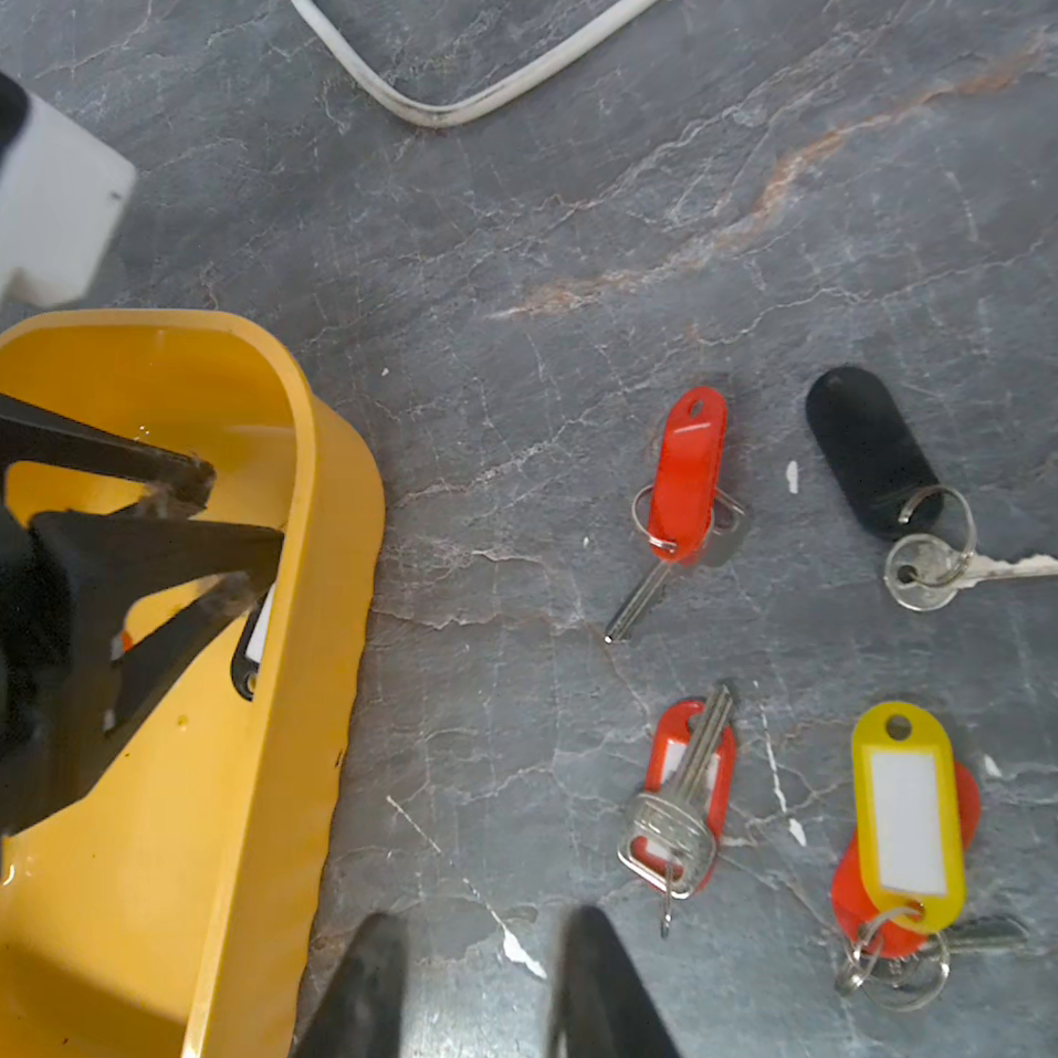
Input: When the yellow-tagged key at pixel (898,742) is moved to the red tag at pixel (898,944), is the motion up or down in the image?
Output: down
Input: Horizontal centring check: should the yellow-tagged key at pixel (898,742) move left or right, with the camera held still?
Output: left
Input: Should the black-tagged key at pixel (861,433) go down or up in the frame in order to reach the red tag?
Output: down
